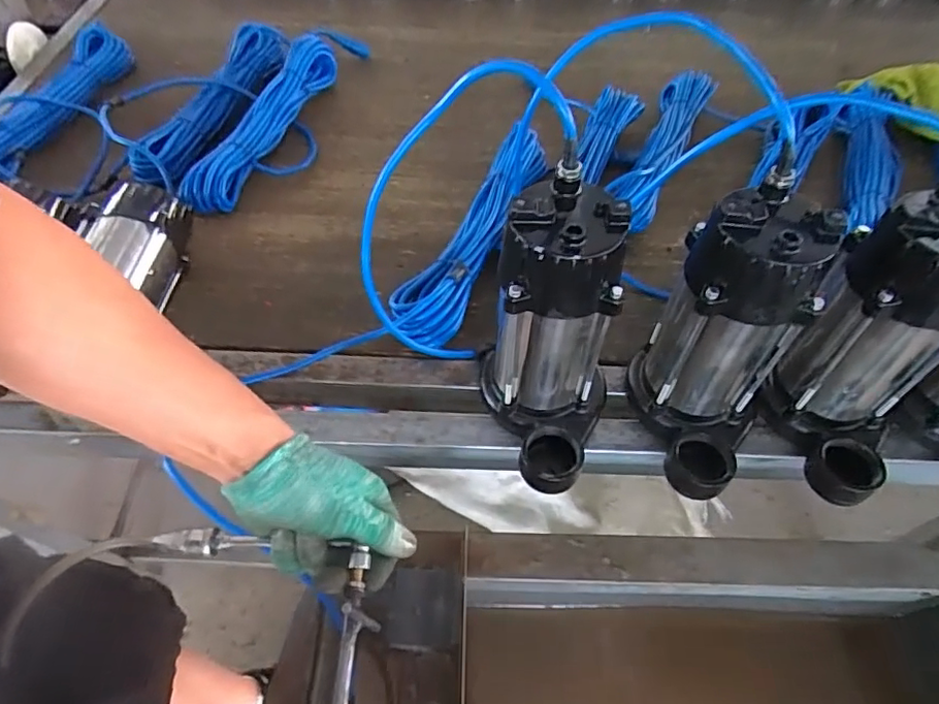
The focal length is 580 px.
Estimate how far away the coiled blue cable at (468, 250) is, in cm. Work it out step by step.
Opposite edges: (543, 149), (408, 336)
True size ≈ 27.4 cm
Size in pixels = √((543 − 408)² + (336 − 149)²) = 231 px
Depth = focal length × true size / size in pixels = 580 × 27.4 / 231 = 68.8 cm
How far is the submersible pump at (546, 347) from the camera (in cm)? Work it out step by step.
Opposite edges: (579, 162), (525, 480)
True size ≈ 27.2 cm
Size in pixels = √((579 − 525)² + (480 − 162)²) = 323 px
Depth = focal length × true size / size in pixels = 580 × 27.2 / 323 = 48.8 cm
